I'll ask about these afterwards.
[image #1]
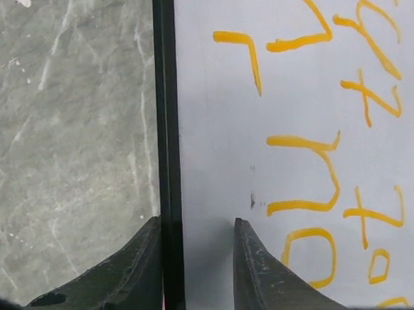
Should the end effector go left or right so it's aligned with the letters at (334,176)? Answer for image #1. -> Right, no doubt.
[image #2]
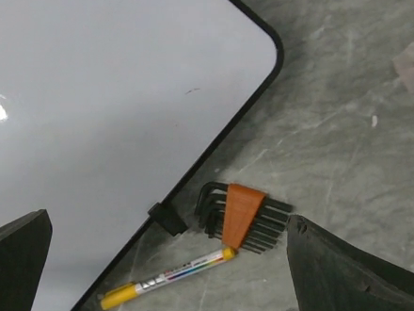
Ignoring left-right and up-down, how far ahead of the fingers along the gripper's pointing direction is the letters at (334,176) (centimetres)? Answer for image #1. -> Looks like 4.1 centimetres.
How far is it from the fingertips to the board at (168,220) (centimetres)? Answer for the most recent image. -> It measures 19.0 centimetres.
